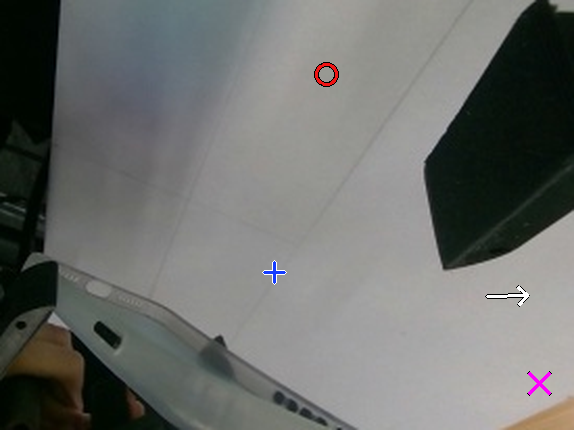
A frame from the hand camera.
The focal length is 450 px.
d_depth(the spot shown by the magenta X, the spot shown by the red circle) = 0.179 m
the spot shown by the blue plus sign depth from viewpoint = 0.381 m
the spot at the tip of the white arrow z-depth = 0.365 m
